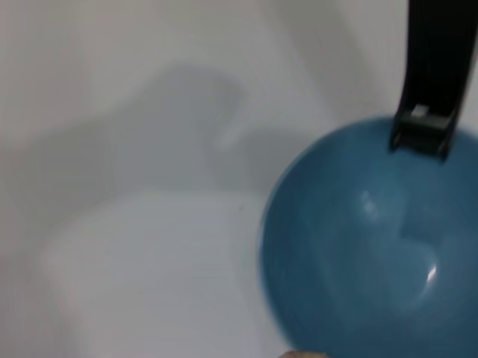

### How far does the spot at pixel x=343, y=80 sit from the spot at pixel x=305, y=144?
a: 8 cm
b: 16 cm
a

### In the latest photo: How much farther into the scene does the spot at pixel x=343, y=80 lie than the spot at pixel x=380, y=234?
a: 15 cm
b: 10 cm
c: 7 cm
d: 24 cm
b

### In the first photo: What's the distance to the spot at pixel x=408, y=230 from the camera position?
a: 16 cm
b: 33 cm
b

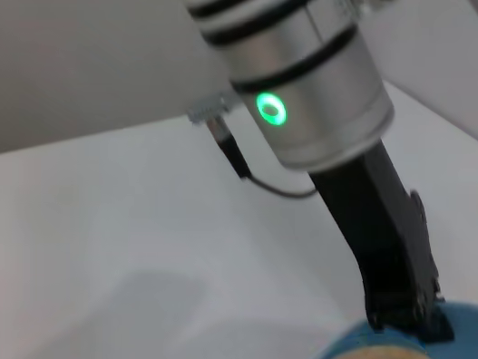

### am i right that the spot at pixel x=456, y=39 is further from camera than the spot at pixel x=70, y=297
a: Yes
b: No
a

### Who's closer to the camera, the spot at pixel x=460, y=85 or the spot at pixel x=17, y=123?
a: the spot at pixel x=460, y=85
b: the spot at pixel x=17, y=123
a

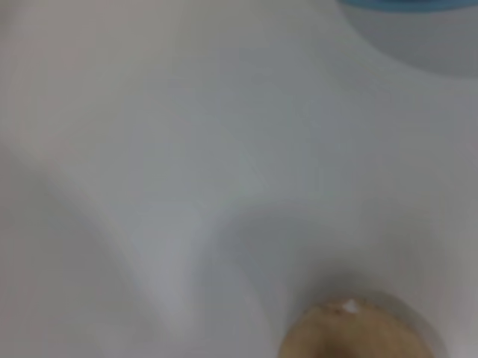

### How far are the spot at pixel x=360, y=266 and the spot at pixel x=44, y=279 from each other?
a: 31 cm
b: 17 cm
b

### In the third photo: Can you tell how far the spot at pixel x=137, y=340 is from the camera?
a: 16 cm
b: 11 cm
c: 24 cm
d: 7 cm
c

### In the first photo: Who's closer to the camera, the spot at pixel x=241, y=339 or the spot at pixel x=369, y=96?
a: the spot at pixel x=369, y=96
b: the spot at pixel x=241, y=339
b

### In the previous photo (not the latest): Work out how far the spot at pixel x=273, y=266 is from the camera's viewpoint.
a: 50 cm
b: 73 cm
a

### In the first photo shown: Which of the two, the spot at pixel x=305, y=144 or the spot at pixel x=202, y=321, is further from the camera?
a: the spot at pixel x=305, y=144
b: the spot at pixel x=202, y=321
a

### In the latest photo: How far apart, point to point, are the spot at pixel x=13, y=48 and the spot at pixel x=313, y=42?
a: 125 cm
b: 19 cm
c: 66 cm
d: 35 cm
b

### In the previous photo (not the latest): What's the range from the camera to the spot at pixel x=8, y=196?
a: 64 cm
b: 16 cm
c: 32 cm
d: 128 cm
a

